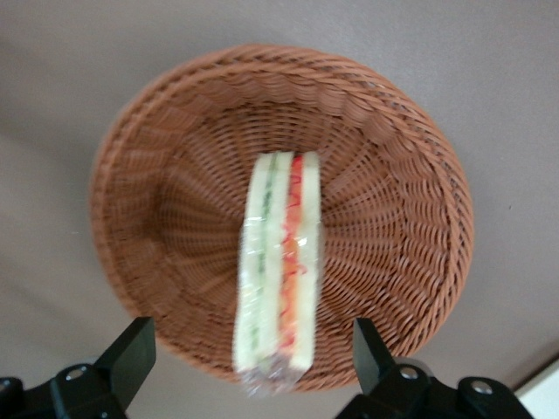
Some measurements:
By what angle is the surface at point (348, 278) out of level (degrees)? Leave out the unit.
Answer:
4
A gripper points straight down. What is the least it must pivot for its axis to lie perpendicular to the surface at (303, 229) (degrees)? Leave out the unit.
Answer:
36
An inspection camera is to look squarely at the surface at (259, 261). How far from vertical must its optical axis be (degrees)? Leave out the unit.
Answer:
34
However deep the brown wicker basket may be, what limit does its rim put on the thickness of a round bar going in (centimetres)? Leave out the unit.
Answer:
27.1
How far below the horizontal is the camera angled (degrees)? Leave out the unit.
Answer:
67
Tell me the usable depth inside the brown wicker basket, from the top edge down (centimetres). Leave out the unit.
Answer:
4.4
